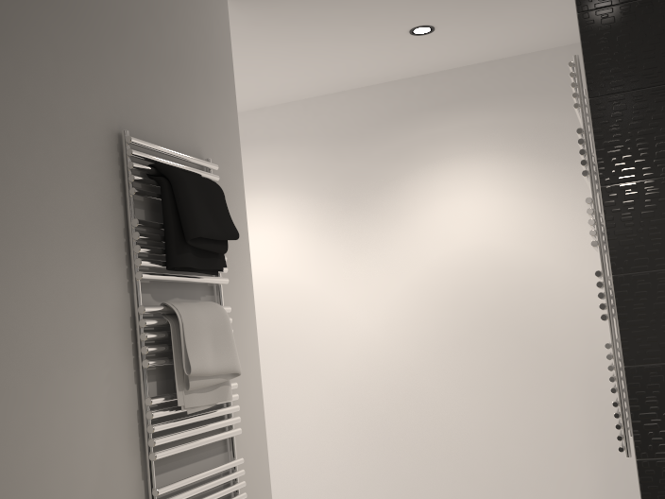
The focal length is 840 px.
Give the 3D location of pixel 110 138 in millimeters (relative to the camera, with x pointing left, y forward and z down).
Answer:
(579, 2212, -290)

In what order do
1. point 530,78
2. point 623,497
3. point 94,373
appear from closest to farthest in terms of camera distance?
point 94,373, point 623,497, point 530,78

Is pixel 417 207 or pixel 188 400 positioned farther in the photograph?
pixel 417 207

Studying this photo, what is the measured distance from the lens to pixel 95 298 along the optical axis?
206cm

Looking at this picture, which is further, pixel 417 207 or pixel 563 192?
pixel 417 207

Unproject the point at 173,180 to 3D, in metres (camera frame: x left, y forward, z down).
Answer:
(0.43, 2.29, -0.19)

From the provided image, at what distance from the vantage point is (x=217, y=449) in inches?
98.8

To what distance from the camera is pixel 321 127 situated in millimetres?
4240

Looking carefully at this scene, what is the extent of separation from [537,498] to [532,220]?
1257 millimetres

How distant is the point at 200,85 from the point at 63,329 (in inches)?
42.1

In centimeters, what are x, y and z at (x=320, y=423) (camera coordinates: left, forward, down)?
(6, 414, 86)

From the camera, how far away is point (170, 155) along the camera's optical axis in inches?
94.7

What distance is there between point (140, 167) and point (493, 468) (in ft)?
7.72

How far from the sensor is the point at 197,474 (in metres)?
2.31

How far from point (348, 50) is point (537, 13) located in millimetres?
810

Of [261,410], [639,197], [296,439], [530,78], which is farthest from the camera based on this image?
[296,439]

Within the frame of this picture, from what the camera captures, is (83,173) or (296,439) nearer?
(83,173)

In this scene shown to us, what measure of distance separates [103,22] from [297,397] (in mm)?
2399

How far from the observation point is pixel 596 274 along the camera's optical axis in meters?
2.63

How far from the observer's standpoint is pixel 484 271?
3.89 m

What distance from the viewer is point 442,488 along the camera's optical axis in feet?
12.8

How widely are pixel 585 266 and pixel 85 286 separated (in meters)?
2.42

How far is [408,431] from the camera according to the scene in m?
3.97
